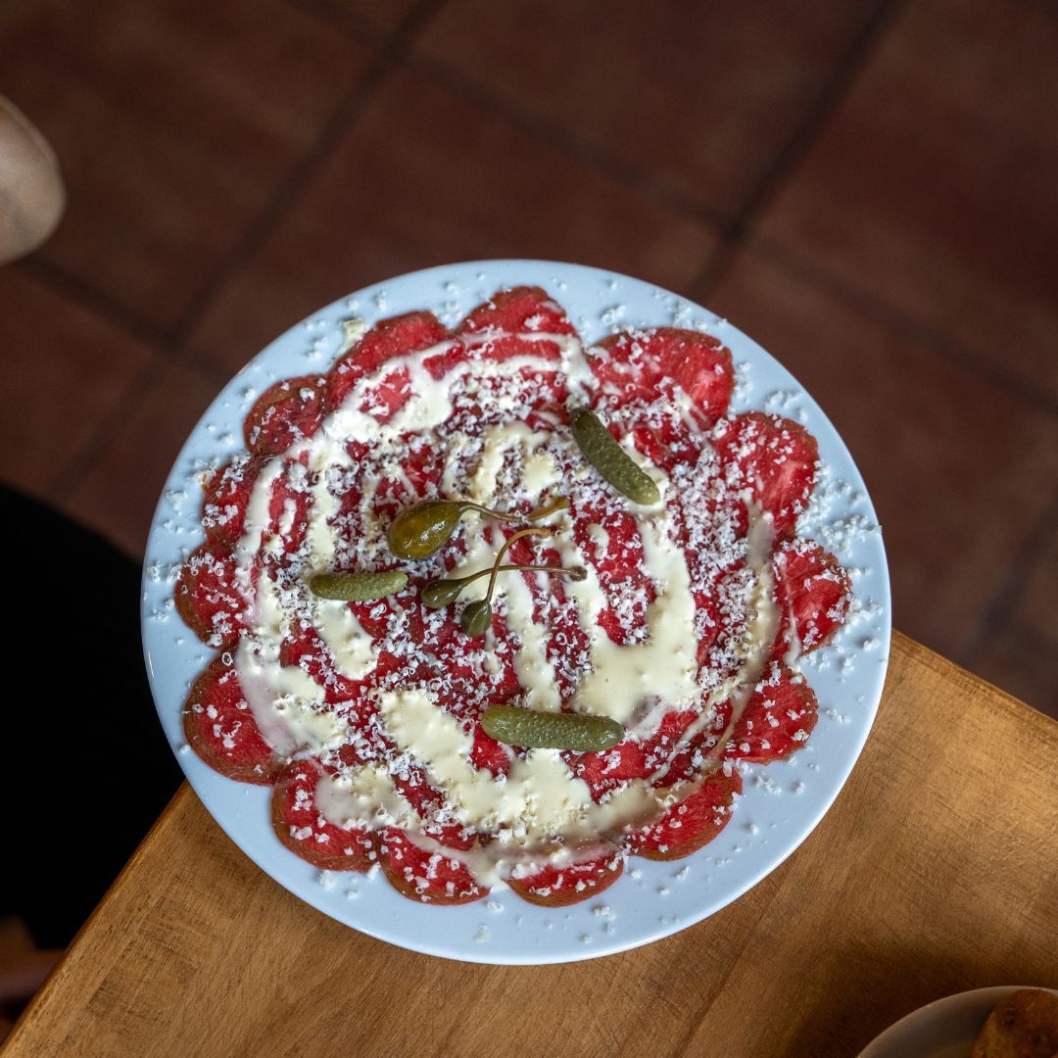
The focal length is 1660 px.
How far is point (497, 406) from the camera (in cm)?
62.2
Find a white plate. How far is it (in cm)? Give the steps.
Position in the image: (646, 880)
Edges: (190, 435), (825, 810)
Size in pixels = sqrt((825 - 190)**2 + (810 - 435)**2) = 737 px
True size ~ 26.2 cm
Distance = focal length * true size / size in pixels = 1660 * 26.2 / 737 = 59.0 cm
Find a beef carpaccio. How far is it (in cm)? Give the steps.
Position in the image: (546, 642)
Edges: (192, 689), (794, 530)
Size in pixels = sqrt((794 - 192)**2 + (689 - 530)**2) = 623 px
True size ~ 22.8 cm
Distance = focal length * true size / size in pixels = 1660 * 22.8 / 623 = 60.8 cm
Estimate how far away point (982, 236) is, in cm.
89.9
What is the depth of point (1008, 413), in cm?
87.8
